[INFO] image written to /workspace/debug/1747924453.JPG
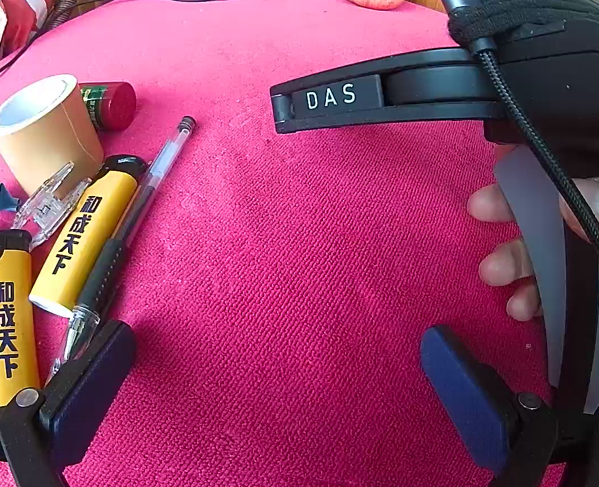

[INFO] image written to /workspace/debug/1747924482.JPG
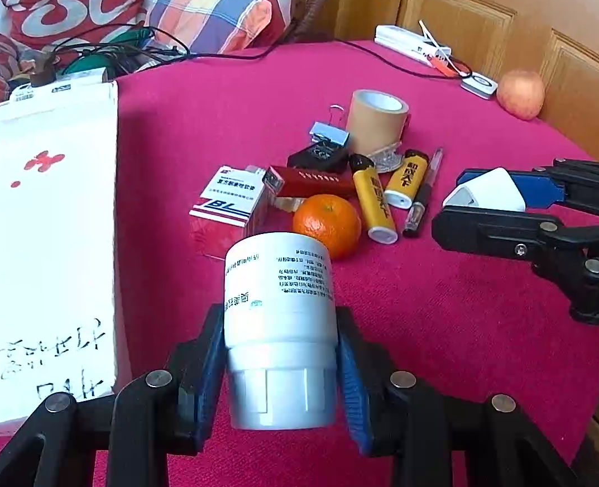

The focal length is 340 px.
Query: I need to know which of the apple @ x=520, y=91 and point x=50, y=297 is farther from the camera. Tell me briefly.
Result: The apple @ x=520, y=91 is the more distant one.
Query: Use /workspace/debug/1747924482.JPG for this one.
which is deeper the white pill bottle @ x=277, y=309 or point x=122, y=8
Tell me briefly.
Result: Point x=122, y=8 is more distant.
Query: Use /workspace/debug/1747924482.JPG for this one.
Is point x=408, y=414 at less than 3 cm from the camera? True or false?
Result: false
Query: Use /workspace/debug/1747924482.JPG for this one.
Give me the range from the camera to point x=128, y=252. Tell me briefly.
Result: The depth is 18.8 cm.
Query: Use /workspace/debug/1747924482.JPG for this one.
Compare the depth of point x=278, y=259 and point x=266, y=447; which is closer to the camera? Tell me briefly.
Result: Point x=278, y=259 is closest.
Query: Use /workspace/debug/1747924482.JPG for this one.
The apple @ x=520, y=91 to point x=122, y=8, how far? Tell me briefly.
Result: Around 83.8 cm.
